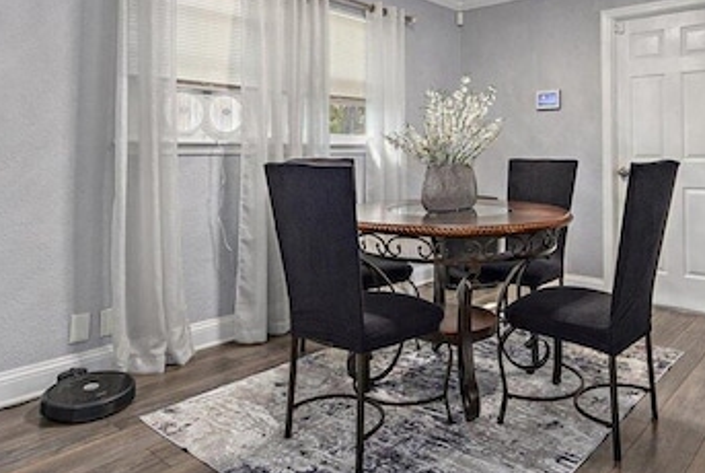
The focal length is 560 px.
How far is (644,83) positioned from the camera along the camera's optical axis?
370cm

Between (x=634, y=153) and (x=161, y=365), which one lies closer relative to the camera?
(x=161, y=365)

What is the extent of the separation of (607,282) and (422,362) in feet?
6.20

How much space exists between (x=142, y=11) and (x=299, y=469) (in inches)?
87.3

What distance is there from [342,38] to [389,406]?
8.19ft

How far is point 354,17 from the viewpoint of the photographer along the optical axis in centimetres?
388

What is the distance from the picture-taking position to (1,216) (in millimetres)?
2634

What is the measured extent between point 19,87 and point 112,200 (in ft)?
2.07

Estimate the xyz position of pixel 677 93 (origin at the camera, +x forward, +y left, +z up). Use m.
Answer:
(3.54, -2.27, 0.99)

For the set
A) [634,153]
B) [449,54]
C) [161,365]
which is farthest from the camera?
[449,54]

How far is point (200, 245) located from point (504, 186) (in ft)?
8.20

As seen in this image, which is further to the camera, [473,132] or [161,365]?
[161,365]

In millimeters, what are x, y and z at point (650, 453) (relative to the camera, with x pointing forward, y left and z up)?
(2001, -1083, -776)

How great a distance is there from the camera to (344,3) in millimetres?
3763

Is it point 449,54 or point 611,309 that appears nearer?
point 611,309

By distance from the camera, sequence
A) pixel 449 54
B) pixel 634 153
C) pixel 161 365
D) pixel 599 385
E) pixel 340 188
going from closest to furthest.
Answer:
pixel 340 188
pixel 599 385
pixel 161 365
pixel 634 153
pixel 449 54

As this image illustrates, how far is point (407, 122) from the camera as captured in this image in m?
4.31

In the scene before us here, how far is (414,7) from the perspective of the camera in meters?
4.30

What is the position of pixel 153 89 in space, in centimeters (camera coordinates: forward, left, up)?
(287, 96, 74)

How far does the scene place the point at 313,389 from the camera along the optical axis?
2729mm

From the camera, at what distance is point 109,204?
2.92 m

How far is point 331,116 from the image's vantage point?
387 centimetres

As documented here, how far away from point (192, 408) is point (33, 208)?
3.70 ft
